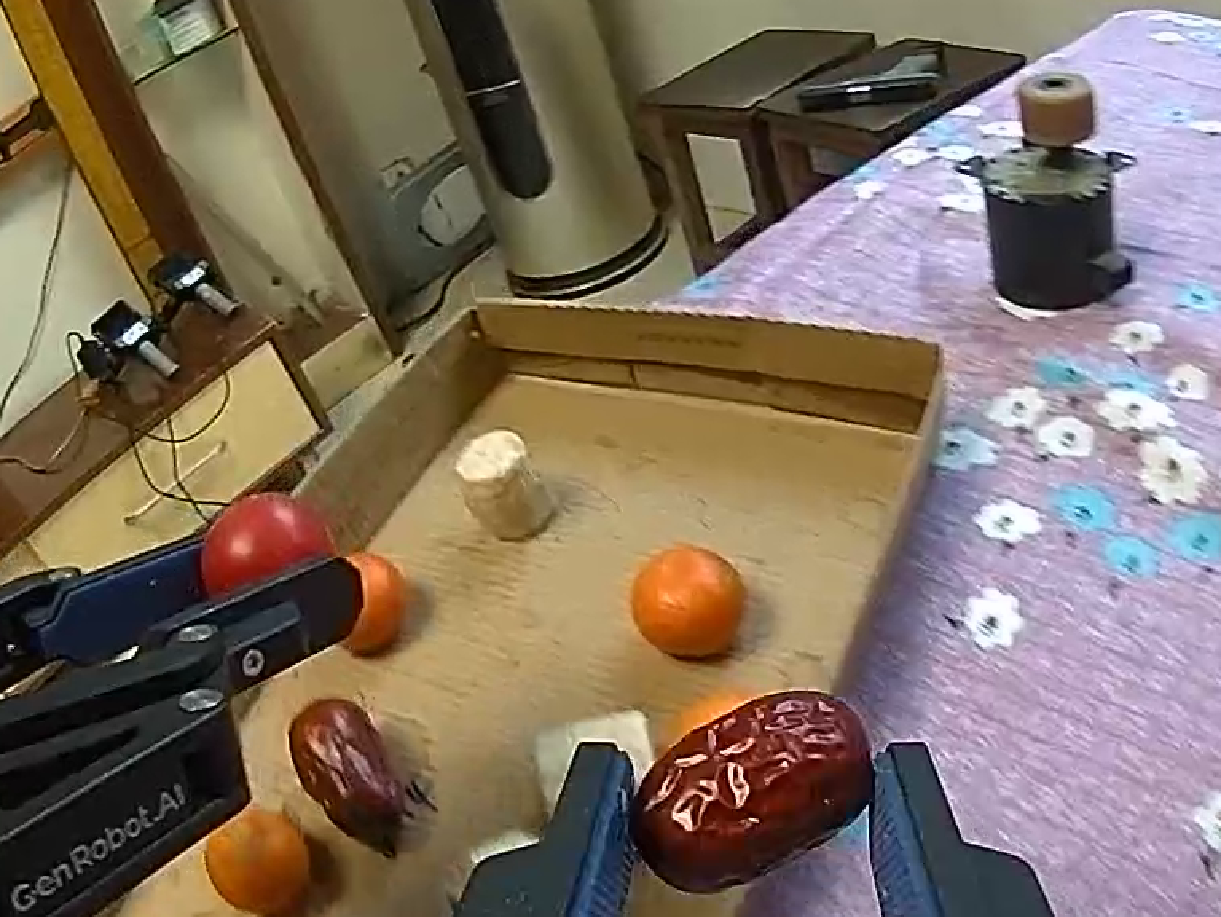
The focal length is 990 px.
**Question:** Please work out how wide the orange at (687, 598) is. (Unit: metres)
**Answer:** About 0.033 m.

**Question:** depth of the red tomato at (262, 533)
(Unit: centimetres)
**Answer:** About 18.9 cm.

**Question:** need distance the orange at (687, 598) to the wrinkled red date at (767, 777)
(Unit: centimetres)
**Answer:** About 16.9 cm.

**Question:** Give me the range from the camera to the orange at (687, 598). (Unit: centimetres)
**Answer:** About 28.5 cm.

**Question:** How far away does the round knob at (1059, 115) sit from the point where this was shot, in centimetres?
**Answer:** About 35.9 cm.

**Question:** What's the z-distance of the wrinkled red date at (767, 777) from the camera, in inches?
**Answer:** About 4.6 in.

